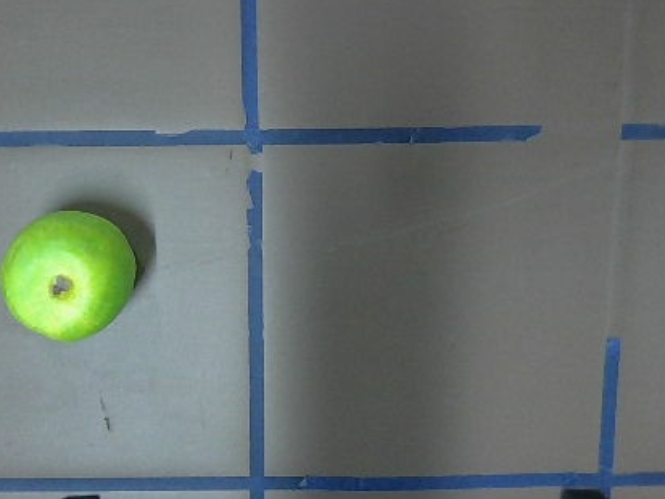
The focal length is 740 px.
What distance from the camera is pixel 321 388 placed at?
0.507 metres

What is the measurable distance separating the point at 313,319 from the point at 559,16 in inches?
9.75

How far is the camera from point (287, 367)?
1.649 ft

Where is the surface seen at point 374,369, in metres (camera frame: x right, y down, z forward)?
(0.028, 0.081, 0.508)

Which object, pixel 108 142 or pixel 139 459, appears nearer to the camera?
pixel 108 142

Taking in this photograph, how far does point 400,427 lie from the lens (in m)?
0.516

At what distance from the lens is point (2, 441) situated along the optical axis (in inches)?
19.55

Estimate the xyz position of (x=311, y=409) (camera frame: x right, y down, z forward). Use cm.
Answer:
(-1.5, 10.9, 50.9)

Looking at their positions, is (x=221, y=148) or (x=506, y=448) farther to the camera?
(x=506, y=448)

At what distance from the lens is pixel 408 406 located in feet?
1.686

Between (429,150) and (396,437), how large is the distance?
0.196 meters

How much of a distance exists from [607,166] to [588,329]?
0.356 feet

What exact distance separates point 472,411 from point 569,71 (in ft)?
0.761

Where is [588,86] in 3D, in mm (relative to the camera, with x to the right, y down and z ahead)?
(161, -104, 485)

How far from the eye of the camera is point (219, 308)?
0.492 m

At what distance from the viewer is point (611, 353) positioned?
518 millimetres

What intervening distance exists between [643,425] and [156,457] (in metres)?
0.333

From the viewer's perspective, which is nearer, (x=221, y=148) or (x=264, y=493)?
(x=221, y=148)

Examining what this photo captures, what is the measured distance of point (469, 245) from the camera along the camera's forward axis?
19.58 inches

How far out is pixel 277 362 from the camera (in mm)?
502

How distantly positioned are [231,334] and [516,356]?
19.2cm
